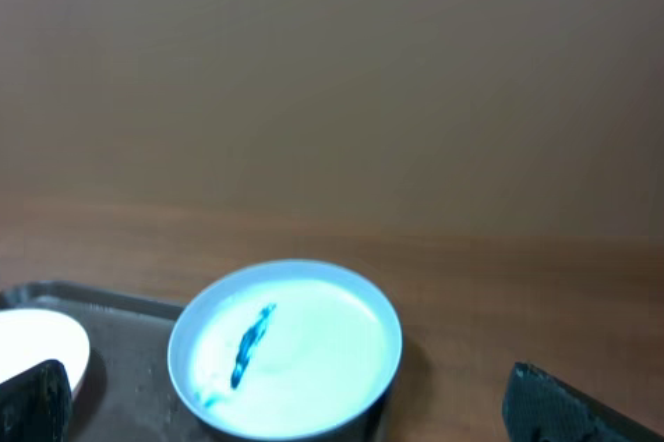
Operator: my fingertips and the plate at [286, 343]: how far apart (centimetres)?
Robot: about 29.1 centimetres
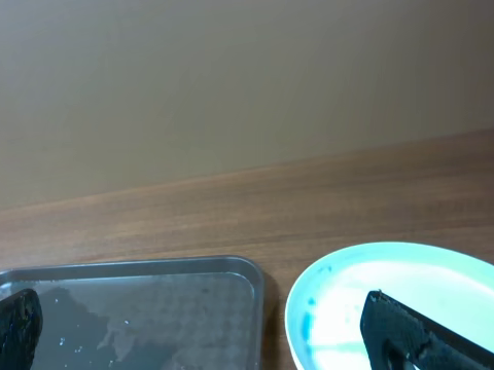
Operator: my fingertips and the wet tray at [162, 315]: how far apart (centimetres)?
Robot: about 27.5 centimetres
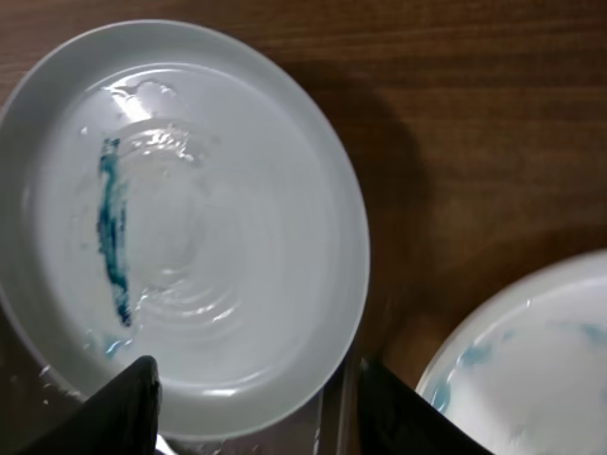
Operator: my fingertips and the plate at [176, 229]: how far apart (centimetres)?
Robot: about 11.1 centimetres
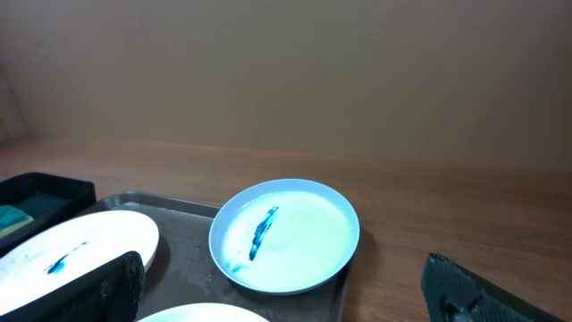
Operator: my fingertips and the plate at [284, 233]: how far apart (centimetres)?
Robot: about 28.6 centimetres
